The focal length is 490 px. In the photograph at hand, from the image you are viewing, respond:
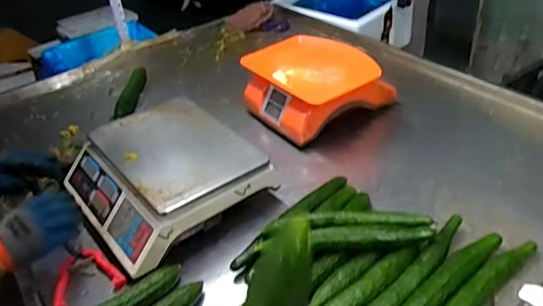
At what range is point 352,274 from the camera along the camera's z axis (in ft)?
2.472

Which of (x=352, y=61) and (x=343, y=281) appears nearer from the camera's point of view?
(x=343, y=281)

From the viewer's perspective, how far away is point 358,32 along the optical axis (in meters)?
1.695

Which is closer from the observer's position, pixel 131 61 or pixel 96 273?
pixel 96 273

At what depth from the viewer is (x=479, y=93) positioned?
3.828 ft

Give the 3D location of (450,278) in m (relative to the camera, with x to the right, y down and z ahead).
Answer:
(0.264, 0.184, 0.727)

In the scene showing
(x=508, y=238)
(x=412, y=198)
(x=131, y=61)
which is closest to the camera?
(x=508, y=238)

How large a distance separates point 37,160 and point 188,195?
0.587m

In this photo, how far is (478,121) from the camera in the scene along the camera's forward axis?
1082 millimetres

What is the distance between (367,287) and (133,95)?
0.869m

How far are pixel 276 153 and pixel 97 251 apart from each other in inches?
17.16

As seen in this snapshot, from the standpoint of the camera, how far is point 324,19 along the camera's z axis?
1.695 m

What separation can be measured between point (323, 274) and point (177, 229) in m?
0.251

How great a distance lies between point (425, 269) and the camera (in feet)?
2.453

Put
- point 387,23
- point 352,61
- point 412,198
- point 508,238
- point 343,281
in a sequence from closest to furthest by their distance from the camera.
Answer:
point 343,281 → point 508,238 → point 412,198 → point 352,61 → point 387,23

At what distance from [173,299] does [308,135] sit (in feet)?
1.558

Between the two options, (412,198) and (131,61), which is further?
(131,61)

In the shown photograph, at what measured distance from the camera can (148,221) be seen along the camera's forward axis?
0.824 m

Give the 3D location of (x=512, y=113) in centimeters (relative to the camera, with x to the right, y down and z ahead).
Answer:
(53.6, -8.9, 109.5)

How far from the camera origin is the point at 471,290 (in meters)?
0.708

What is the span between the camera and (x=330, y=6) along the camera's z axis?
2.057 m

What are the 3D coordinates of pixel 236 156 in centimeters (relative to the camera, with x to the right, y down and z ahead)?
(-7.3, 0.6, 103.5)

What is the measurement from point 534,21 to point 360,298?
137.9 centimetres
